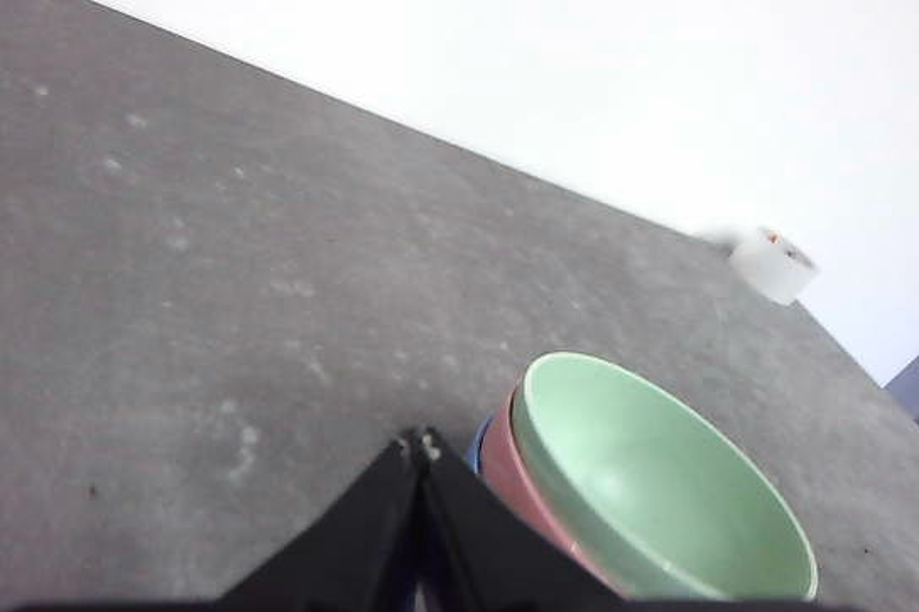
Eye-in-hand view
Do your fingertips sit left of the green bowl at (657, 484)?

Yes.

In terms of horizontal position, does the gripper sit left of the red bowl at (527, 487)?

Yes.

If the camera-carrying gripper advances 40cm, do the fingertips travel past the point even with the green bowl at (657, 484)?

Yes.

